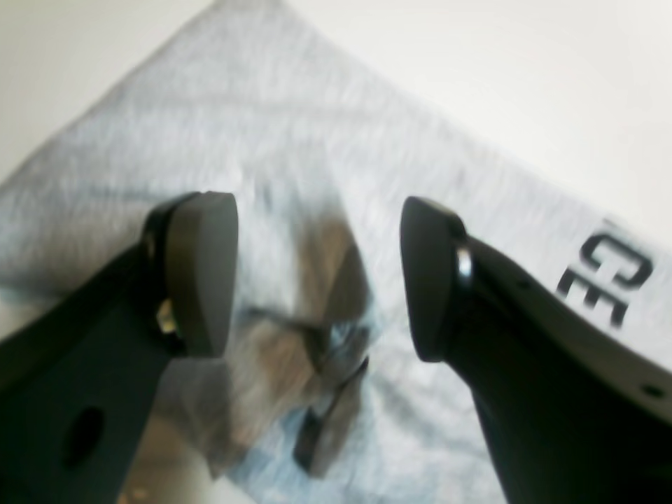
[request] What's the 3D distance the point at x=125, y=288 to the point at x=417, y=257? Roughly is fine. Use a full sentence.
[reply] The point at x=125, y=288 and the point at x=417, y=257 sit about 7 cm from each other.
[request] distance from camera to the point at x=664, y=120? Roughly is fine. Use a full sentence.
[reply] The camera sees the point at x=664, y=120 at a depth of 22 cm.
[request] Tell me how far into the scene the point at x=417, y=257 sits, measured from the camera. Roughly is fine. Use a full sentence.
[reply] The camera sees the point at x=417, y=257 at a depth of 10 cm.
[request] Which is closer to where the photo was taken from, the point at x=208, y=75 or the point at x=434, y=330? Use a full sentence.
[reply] Between the point at x=208, y=75 and the point at x=434, y=330, the one more in the foreground is the point at x=434, y=330.
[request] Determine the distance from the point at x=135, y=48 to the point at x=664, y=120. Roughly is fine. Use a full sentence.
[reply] Taking depth into account, the point at x=135, y=48 and the point at x=664, y=120 are 30 cm apart.
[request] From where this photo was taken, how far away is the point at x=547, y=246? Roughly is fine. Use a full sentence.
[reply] From the look of it, the point at x=547, y=246 is 20 cm from the camera.
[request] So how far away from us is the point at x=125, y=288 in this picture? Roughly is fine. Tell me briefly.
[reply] The point at x=125, y=288 sits 8 cm from the camera.
